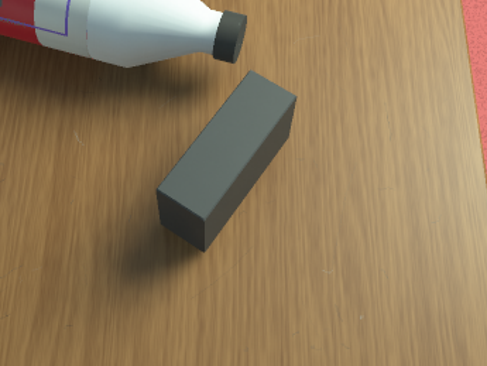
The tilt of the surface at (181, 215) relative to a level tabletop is 89 deg.
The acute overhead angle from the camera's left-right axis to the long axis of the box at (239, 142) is 57 deg.
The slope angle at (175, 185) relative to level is 0 deg.
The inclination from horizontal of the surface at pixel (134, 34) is 62 deg.
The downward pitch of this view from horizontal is 65 deg.
